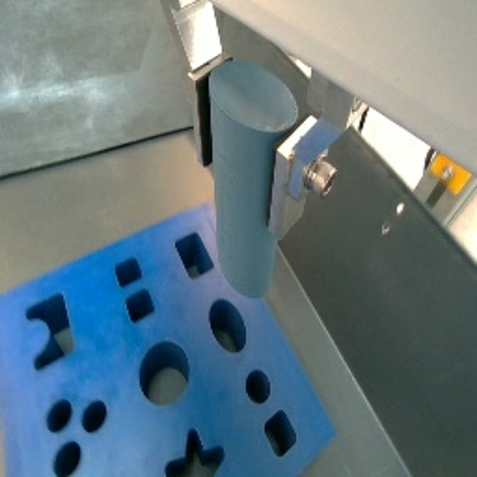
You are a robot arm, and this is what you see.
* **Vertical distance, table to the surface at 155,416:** 5.0 cm.
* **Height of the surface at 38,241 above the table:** 0.0 cm.
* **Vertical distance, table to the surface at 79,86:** 5.6 cm.
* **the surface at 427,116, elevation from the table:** 27.5 cm.
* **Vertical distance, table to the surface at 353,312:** 3.8 cm.
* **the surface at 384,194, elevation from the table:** 12.7 cm.
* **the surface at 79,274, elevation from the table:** 5.0 cm.
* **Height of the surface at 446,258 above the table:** 13.3 cm.
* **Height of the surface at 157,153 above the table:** 0.0 cm.
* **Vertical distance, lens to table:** 30.5 cm.
